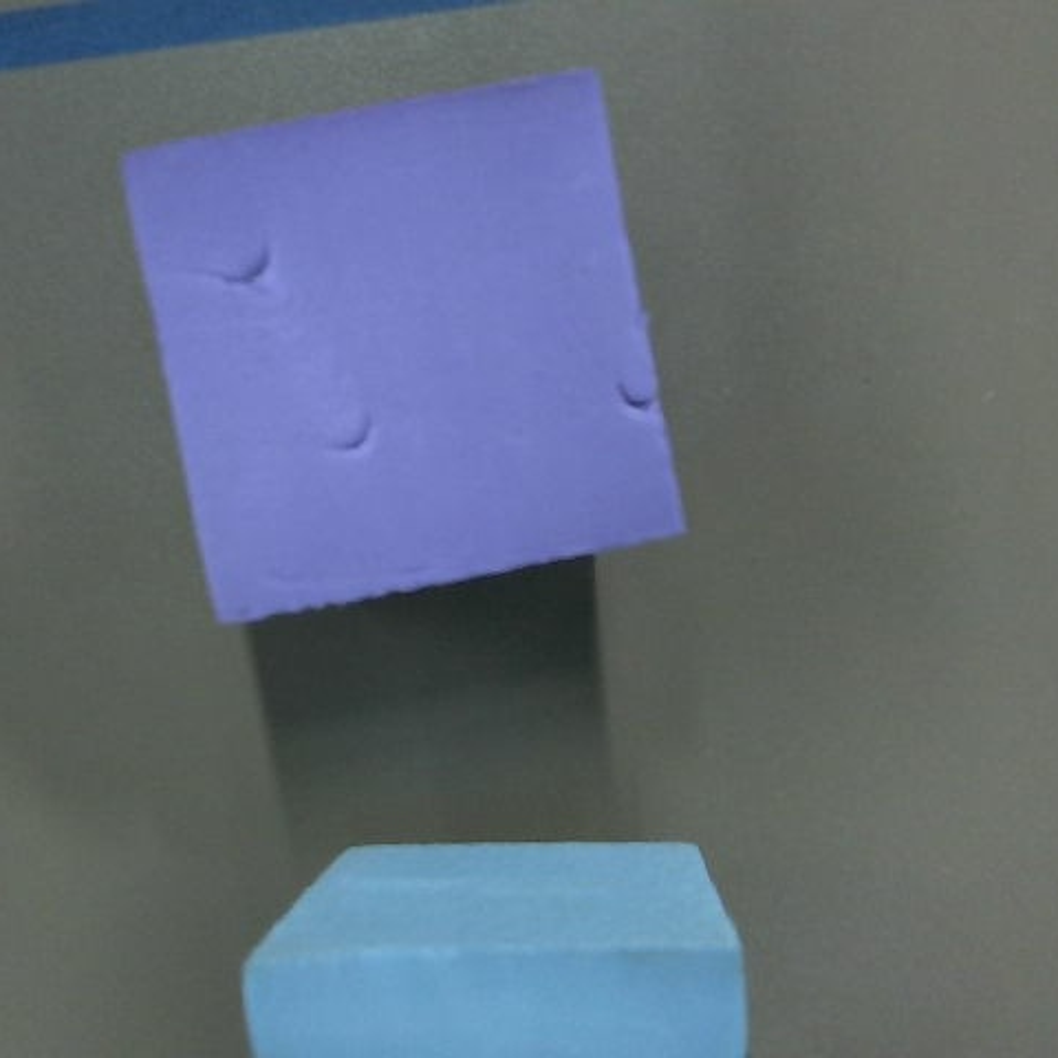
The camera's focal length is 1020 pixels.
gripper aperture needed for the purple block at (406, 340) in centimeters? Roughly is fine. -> 6 centimetres
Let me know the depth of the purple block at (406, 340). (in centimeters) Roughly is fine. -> 13 centimetres
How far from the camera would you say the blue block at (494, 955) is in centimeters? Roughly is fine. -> 12 centimetres
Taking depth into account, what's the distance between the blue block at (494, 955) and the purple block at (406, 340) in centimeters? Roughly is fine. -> 7 centimetres
